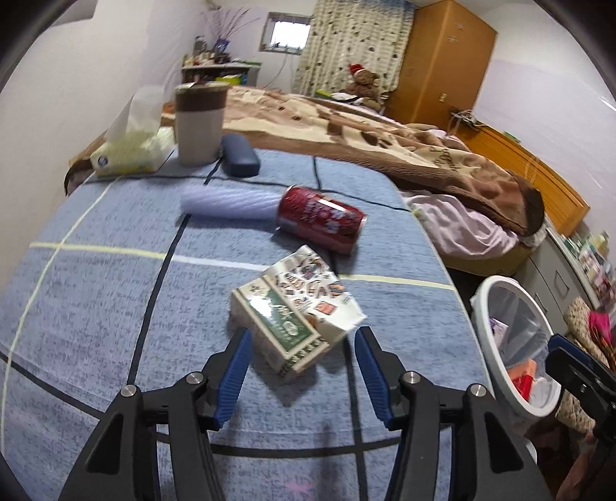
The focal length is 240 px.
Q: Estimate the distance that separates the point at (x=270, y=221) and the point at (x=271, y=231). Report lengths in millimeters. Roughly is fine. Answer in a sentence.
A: The segment joining the point at (x=270, y=221) and the point at (x=271, y=231) has a length of 17 mm.
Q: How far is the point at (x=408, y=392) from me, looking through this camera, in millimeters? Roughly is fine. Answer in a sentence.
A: In camera coordinates, the point at (x=408, y=392) has a depth of 69 mm.
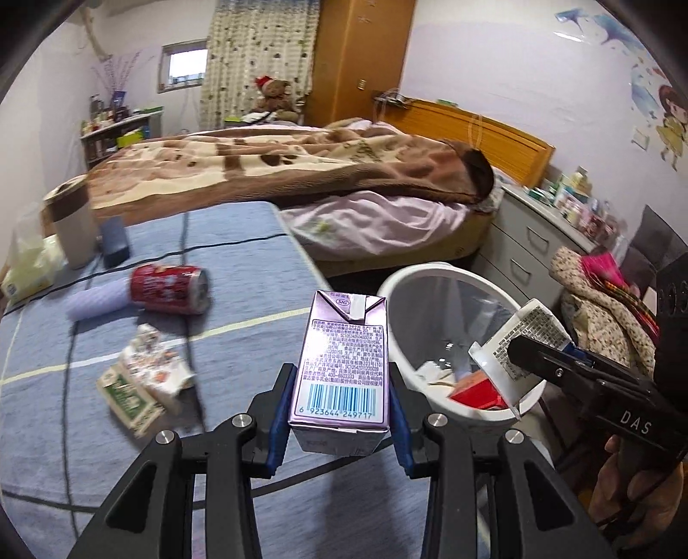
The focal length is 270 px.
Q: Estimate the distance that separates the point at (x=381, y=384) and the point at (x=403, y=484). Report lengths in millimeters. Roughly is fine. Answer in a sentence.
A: The segment joining the point at (x=381, y=384) and the point at (x=403, y=484) has a length of 129 mm.
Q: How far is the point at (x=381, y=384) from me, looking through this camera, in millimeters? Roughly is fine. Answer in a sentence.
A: In camera coordinates, the point at (x=381, y=384) has a depth of 98 mm.
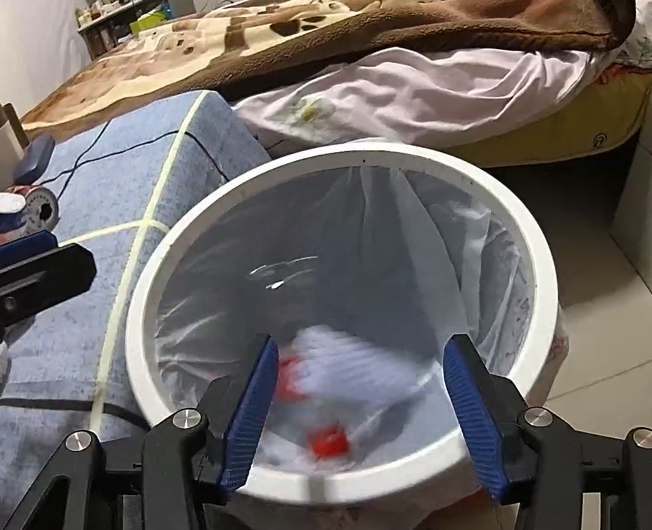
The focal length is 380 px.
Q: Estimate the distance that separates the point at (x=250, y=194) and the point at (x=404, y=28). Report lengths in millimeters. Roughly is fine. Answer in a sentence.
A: The segment joining the point at (x=250, y=194) and the point at (x=404, y=28) has a length of 483 mm.
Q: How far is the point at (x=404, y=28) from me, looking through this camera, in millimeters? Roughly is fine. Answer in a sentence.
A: In camera coordinates, the point at (x=404, y=28) has a depth of 555 mm.
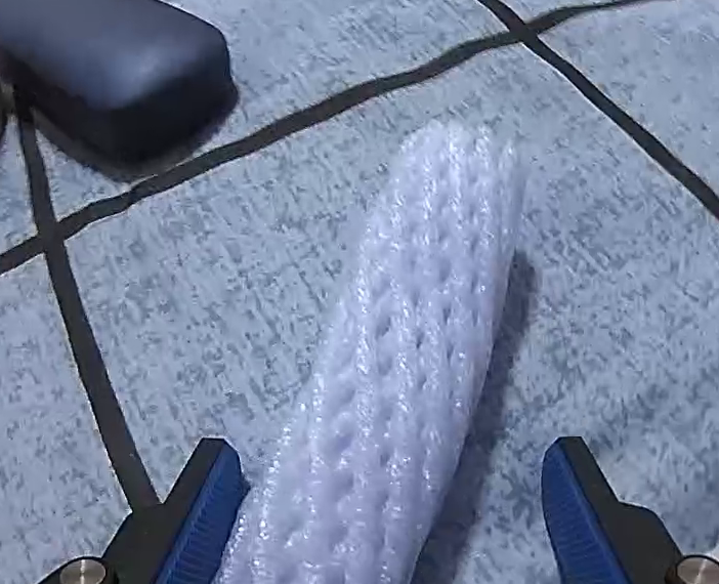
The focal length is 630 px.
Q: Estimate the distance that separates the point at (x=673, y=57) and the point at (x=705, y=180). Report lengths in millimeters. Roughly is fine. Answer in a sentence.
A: The segment joining the point at (x=673, y=57) and the point at (x=705, y=180) has a length of 59 mm.
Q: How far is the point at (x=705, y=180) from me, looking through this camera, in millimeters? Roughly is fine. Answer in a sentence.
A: In camera coordinates, the point at (x=705, y=180) has a depth of 157 mm.
